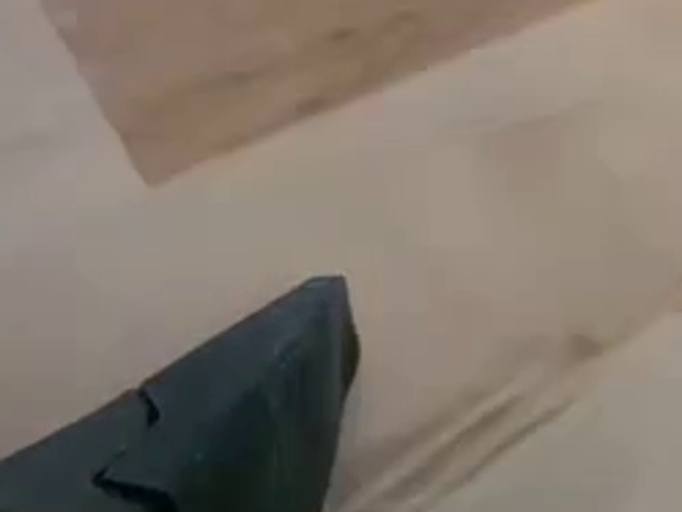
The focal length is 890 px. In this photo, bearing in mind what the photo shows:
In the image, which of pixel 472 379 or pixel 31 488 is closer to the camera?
pixel 31 488

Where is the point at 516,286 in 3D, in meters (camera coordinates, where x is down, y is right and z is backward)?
(0.004, 0.023, -0.116)

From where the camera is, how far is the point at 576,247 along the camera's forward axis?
120 mm

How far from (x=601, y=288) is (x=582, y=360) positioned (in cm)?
1.1

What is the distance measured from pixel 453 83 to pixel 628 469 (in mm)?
57

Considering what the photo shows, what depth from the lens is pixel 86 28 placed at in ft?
0.34

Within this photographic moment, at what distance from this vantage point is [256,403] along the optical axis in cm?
7.9

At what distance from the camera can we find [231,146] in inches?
4.20

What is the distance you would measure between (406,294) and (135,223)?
33 millimetres

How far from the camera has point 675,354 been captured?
0.12 meters

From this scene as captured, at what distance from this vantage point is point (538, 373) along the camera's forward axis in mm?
113

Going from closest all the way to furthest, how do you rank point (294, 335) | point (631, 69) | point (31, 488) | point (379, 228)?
1. point (31, 488)
2. point (294, 335)
3. point (379, 228)
4. point (631, 69)

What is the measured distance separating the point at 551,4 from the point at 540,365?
56 mm

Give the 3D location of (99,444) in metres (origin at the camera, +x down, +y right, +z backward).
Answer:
(0.014, -0.017, -0.071)

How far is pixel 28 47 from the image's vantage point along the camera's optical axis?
102 millimetres

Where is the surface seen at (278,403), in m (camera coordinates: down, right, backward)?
(0.013, -0.005, -0.084)

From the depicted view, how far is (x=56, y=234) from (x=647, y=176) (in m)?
0.08

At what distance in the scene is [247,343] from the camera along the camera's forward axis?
89mm

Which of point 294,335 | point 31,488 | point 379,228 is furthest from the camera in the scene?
point 379,228

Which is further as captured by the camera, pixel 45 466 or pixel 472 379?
pixel 472 379

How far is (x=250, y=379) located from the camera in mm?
81

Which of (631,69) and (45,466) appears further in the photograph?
(631,69)
